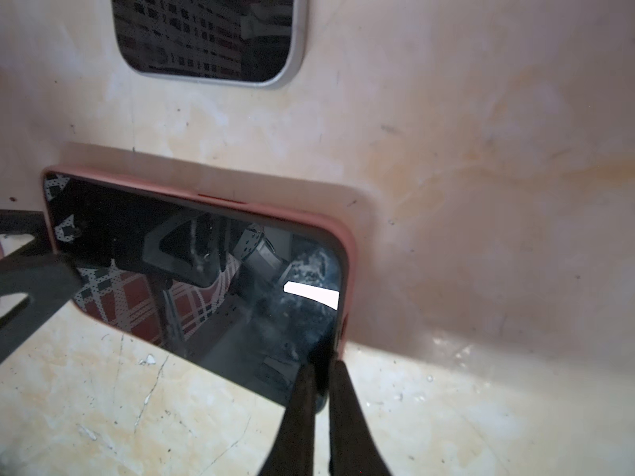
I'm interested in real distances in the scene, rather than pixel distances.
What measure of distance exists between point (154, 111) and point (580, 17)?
129 millimetres

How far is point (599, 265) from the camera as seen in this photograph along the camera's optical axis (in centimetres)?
7.2

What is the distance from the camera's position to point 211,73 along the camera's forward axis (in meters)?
0.083

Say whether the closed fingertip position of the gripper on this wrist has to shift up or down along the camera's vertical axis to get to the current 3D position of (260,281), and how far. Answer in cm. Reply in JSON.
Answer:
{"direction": "up", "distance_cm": 3.5}

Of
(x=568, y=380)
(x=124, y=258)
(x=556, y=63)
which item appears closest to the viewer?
(x=556, y=63)

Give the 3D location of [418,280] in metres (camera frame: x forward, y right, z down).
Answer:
(0.090, 0.034, 0.013)

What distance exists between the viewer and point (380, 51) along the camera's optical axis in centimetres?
7.3

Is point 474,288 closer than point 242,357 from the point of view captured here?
Yes

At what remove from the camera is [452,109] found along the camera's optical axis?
72mm

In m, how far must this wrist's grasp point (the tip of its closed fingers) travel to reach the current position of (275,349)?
0.020

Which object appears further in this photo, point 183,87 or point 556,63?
point 183,87

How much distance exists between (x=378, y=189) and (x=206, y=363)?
0.100 metres

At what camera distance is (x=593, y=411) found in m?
0.084

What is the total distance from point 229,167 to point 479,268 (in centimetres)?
9.1

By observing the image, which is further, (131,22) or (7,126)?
(7,126)

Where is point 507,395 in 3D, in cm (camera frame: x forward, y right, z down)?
(9.2, 6.6, 5.1)

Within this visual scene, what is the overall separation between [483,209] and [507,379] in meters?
0.057

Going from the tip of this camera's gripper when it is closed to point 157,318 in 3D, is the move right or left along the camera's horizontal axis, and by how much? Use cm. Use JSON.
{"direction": "left", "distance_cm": 7.2}

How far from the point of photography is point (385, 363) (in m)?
0.104

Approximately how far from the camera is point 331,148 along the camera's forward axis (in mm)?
85

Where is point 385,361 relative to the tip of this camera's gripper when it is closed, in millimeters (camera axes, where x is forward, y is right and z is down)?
(9, 26, -4)

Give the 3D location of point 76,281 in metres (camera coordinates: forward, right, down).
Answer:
(0.109, -0.097, 0.016)

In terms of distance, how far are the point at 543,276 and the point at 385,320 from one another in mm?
50

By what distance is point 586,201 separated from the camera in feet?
0.224

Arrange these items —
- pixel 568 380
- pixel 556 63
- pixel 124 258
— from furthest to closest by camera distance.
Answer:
pixel 124 258 → pixel 568 380 → pixel 556 63

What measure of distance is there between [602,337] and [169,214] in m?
0.144

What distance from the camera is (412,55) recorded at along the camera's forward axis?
71mm
